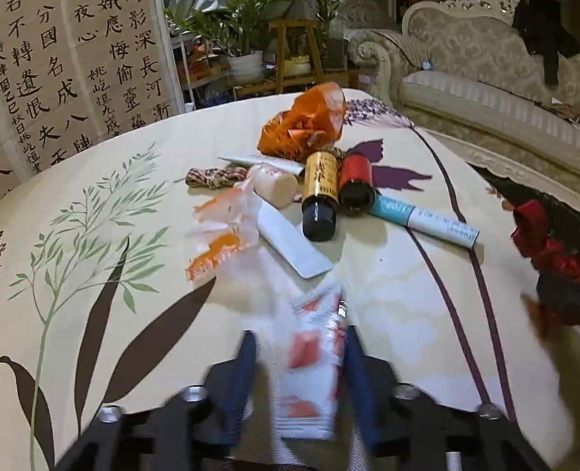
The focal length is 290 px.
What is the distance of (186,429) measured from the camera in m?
0.059

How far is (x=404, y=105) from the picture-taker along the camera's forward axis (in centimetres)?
140.6

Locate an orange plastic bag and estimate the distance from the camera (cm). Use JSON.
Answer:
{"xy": [305, 123], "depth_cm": 22.4}

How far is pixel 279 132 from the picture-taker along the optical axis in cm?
24.4

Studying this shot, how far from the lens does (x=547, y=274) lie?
10.0cm

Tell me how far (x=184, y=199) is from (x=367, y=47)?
1.576 meters

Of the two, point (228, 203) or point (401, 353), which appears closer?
point (401, 353)

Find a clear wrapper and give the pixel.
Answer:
(219, 232)

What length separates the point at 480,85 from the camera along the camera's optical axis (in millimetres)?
1196

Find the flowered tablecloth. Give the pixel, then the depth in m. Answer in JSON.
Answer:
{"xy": [81, 256], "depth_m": 0.190}

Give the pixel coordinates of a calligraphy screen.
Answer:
[34,81]

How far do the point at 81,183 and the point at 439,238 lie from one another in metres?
0.393

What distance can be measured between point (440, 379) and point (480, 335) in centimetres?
3.3

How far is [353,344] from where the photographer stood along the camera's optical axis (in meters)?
0.100

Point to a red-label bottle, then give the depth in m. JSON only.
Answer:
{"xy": [354, 181], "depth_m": 0.173}

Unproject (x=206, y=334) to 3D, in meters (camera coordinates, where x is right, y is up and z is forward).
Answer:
(-0.042, -0.048, 0.133)

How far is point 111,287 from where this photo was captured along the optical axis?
162mm

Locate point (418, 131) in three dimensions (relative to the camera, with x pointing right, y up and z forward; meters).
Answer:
(0.143, 0.122, 0.292)

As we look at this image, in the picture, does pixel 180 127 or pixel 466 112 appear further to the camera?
pixel 466 112

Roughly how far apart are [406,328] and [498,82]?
2090 mm

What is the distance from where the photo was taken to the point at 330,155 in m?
0.204

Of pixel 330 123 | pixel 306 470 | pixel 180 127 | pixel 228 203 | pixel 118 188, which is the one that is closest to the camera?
pixel 306 470

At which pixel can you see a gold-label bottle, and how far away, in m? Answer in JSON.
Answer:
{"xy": [319, 190], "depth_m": 0.175}
